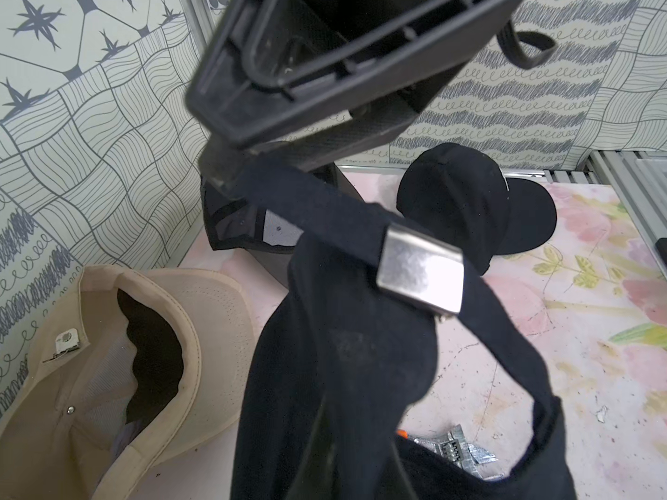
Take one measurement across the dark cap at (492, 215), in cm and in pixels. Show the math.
Real size ≈ 21.7 cm
Edges: (417, 158), (535, 248)
Apparent size = √((535 - 417)² + (248 - 158)²) = 148 px
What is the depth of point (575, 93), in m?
0.546
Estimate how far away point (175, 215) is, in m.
0.545
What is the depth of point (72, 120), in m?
0.372
